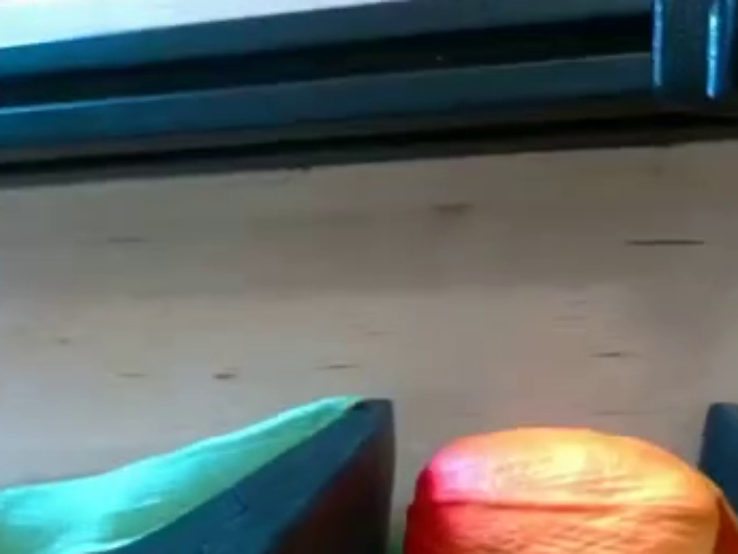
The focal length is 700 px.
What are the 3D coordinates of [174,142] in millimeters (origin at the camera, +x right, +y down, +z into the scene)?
(-37, -26, 146)

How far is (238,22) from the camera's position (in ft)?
0.46

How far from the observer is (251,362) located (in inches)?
5.42

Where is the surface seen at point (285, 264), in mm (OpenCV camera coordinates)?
(-15, -2, 140)

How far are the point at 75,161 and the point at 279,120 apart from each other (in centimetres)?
5.2

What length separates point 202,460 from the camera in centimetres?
12.0

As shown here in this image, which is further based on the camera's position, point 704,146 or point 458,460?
point 704,146

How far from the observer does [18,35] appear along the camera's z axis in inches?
6.23

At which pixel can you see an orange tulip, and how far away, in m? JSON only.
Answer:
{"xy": [572, 533], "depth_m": 0.080}

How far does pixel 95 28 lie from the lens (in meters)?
0.15

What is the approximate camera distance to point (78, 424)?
0.15 meters

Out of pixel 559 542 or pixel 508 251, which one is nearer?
pixel 559 542

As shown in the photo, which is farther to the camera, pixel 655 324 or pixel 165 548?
pixel 655 324

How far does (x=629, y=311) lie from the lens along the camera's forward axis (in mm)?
115

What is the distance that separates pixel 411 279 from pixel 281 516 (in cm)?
6.7

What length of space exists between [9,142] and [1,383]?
0.05m

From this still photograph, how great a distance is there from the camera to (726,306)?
11.0 centimetres
